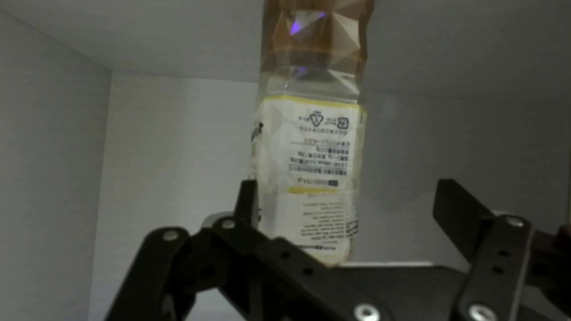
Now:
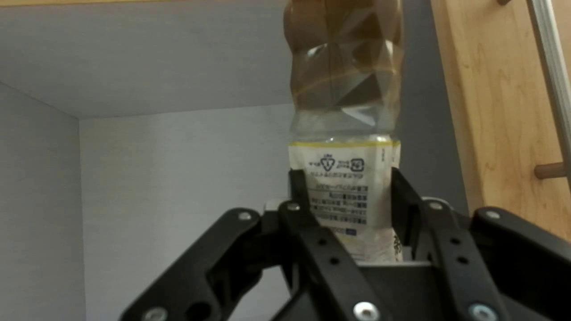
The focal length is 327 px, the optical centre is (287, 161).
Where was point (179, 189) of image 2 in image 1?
[202, 163]
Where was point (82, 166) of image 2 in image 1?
[108, 121]
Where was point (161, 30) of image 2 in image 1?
out of view
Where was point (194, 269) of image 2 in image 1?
on the gripper
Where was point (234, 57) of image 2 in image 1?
hidden
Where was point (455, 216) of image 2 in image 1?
on the gripper
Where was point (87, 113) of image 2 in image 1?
[118, 65]
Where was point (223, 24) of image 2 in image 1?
out of view
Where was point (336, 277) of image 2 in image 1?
on the gripper
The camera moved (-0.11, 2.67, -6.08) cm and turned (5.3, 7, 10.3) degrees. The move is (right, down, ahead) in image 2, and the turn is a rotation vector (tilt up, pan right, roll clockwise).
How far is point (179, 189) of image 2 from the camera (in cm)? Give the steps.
Match in image 1: (202, 163)
Lens distortion: small
Without the rotation = (202, 163) rotated by (-5.3, -7, -10.3) degrees = (162, 214)
Parallax in y = 214 - 189 = 25 px
Pixels from centre = 214 - 161 = 53 px
Depth = (focal length * move down - pixels from centre * move ahead) / parallax = (327 * 2.67 - 53 * (-6.08)) / 25 = (873.09 - (-322.24)) / 25 = 1195.33 / 25 = 47.8 cm
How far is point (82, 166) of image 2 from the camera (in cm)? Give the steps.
Match in image 1: (108, 121)
Lens distortion: small
Without the rotation = (108, 121) rotated by (-5.3, -7, -10.3) degrees = (51, 188)
Parallax in x = 51 - 82 = -31 px
Pixels from centre = 51 - 287 = -236 px
Depth = (focal length * move right - pixels from centre * move ahead) / parallax = (327 * (-0.11) - (-236) * (-6.08)) / (-31) = (-35.97 - 1434.88) / (-31) = -1470.85 / (-31) = 47.4 cm
